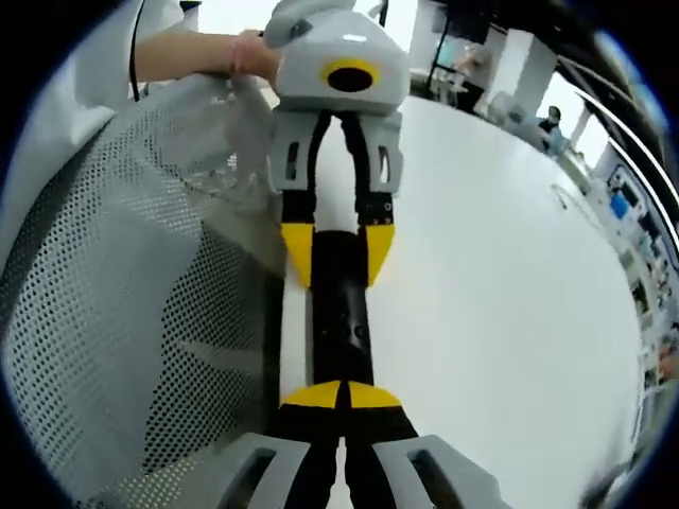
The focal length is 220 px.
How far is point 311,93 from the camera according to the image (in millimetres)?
93

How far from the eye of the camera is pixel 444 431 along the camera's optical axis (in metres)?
0.121

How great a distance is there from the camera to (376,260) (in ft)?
0.504

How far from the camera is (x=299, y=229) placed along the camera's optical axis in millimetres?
140

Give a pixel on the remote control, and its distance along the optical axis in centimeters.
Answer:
(342, 323), 13.9 centimeters

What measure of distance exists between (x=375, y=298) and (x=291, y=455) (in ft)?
0.440

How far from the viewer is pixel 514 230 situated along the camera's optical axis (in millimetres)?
238

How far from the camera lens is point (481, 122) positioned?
1.744 ft

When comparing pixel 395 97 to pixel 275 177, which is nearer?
pixel 395 97

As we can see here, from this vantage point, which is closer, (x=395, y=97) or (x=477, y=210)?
(x=395, y=97)

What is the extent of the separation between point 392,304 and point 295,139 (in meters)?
0.136

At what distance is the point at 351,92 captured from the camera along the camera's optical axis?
0.092 metres

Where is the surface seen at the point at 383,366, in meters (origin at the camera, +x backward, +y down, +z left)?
(-0.144, 0.065, -0.030)

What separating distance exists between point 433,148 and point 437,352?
0.330 m

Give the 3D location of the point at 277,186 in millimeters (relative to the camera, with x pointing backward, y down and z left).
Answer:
(-132, -56, 40)

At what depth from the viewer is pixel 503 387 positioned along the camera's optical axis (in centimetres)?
13.7

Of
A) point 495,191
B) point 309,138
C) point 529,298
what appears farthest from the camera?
point 495,191

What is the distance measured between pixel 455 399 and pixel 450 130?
522mm
